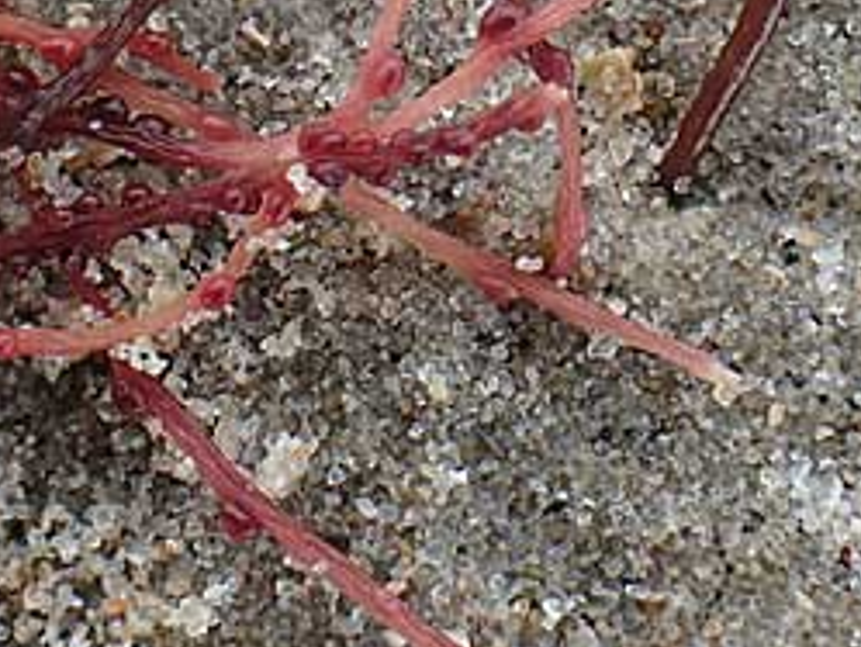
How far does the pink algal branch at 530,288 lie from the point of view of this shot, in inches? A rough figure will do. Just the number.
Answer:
5
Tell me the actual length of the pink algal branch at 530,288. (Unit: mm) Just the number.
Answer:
16
